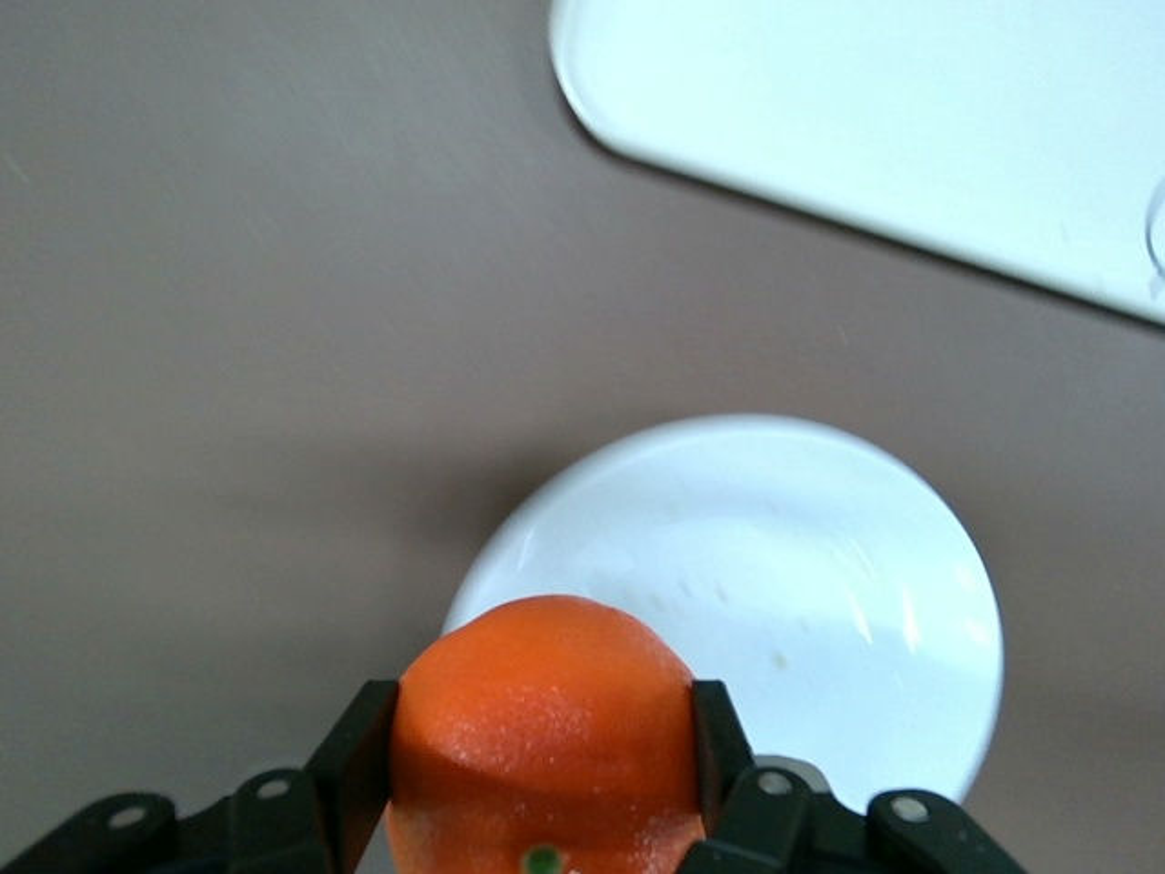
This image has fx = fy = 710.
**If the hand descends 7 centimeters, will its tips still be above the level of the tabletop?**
yes

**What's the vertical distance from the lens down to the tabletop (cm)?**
27.2 centimeters

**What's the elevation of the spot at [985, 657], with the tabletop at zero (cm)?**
2.3 centimeters

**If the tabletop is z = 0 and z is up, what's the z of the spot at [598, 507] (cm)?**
1.6 centimeters

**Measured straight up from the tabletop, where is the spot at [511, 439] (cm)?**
0.0 centimeters

